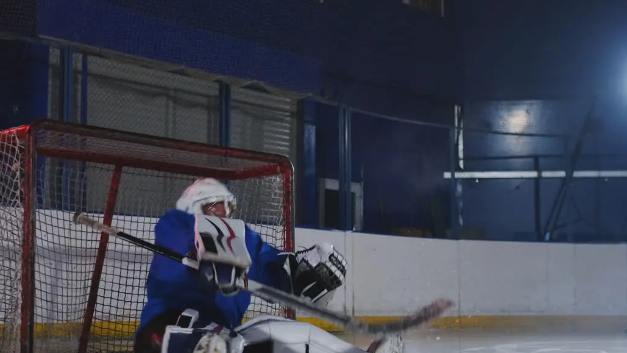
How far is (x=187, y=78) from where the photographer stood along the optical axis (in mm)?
8971

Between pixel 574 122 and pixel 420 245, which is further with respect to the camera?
pixel 574 122

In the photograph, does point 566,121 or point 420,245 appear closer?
point 420,245

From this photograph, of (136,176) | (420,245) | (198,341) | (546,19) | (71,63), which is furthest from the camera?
(546,19)

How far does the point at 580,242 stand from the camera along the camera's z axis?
9.87m

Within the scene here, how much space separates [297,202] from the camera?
9.94 meters

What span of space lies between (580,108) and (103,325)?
328 inches

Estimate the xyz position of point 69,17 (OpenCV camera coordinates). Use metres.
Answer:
(-2.18, -1.41, 7.56)

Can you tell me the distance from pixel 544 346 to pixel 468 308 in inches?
96.9

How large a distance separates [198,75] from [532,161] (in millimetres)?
5013

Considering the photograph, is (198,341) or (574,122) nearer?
(198,341)

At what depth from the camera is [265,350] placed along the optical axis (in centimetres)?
302

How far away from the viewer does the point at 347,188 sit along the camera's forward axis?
8348 mm

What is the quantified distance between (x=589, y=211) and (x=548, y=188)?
2.10 ft

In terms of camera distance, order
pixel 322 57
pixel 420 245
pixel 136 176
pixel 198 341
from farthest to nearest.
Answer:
1. pixel 322 57
2. pixel 420 245
3. pixel 136 176
4. pixel 198 341

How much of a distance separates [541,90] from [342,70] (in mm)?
3114

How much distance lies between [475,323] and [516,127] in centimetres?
388

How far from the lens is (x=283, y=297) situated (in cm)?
297

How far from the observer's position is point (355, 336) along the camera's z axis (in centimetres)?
711

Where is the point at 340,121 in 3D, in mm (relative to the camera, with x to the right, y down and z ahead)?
(266, -545, 8475)

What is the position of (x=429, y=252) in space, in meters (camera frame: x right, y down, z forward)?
(1.19, 0.78, 8.75)

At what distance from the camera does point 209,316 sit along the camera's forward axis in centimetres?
314

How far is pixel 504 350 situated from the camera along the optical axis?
5945mm
